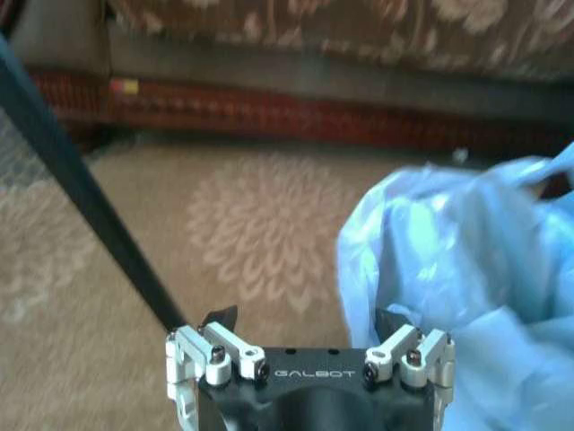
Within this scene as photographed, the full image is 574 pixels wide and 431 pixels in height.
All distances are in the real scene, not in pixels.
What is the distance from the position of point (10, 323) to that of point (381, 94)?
83.6cm

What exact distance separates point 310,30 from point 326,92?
6.58 inches

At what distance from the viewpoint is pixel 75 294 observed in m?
0.481

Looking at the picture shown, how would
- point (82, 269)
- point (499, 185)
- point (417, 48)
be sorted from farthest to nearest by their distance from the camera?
point (417, 48) → point (82, 269) → point (499, 185)

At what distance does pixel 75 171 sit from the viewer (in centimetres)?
20.8

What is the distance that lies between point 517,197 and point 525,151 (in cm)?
85.0

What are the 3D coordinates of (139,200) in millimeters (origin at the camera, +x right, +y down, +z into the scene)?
(-345, -30, 660)

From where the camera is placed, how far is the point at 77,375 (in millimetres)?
400

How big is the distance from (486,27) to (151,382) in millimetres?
854

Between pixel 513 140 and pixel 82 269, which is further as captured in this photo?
pixel 513 140

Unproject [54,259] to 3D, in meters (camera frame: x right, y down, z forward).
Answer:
(-0.426, 0.056, 0.519)

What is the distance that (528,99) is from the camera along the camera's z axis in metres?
0.868

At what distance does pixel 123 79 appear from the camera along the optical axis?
663 millimetres

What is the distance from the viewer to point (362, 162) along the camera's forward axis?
3.058 feet

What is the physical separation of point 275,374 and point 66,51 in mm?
753

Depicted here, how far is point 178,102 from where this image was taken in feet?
2.301

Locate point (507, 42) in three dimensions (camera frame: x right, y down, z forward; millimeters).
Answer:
(509, -310, 685)

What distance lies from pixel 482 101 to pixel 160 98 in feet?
2.899

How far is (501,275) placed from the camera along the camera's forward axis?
0.281 meters

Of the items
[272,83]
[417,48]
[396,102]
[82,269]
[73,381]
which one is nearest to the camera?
[73,381]

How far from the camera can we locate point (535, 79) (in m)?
0.763

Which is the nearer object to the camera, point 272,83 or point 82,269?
point 82,269

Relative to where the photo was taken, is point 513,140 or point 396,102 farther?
point 513,140
